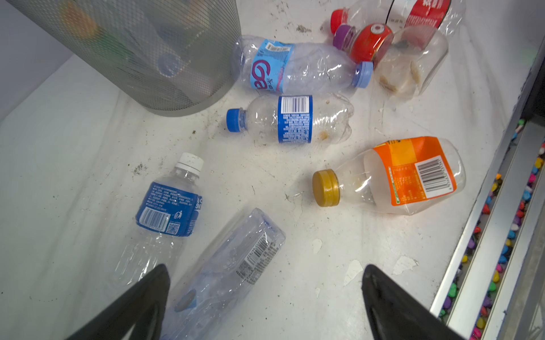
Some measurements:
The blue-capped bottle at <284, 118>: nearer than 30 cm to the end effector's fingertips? yes
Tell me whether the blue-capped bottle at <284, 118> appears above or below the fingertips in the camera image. above
